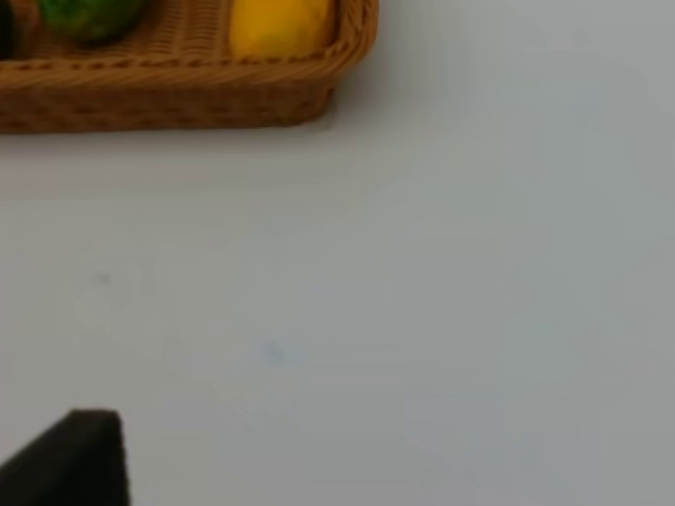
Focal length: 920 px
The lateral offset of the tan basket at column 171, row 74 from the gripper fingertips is 0.122 metres left.
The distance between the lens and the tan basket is 0.472 metres.
